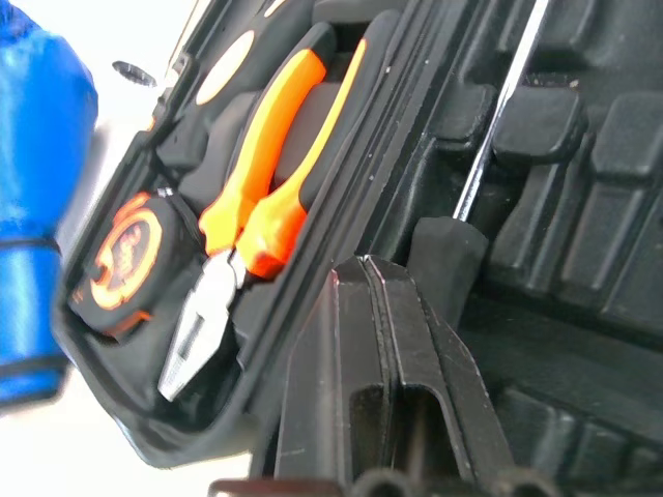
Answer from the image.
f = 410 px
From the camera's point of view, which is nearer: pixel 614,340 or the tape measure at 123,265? pixel 614,340
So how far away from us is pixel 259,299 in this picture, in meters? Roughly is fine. 0.11
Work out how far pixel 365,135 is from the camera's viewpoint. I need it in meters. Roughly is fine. 0.10
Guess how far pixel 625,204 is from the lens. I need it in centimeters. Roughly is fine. 8
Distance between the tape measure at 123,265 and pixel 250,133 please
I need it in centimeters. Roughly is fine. 7
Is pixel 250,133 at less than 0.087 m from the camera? No.
